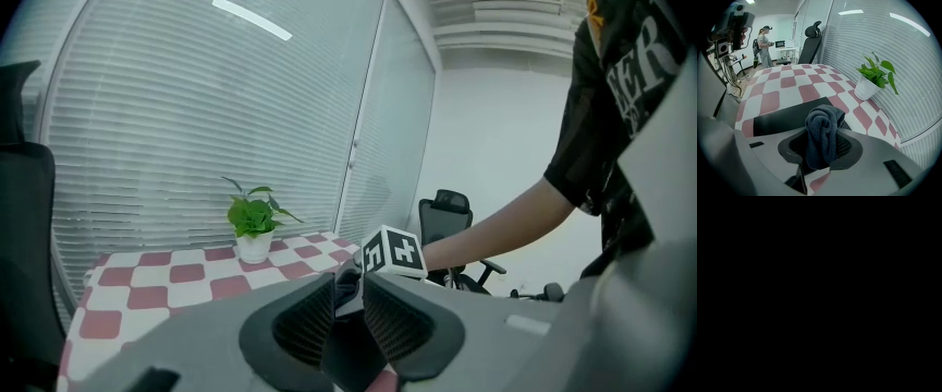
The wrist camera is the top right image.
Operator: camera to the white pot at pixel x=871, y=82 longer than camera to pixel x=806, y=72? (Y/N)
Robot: N
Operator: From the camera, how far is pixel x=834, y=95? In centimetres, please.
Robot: 22.4 cm
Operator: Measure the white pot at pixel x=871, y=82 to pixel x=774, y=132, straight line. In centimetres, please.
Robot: 31.5 cm
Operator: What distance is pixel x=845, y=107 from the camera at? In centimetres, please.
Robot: 19.1 cm
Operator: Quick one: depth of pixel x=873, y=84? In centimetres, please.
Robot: 16.4 cm
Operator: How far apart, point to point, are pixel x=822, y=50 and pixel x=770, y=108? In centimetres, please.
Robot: 76.7 cm
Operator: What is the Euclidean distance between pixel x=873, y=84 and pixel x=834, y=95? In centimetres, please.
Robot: 15.5 cm
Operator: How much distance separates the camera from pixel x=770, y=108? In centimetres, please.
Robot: 13.4 cm
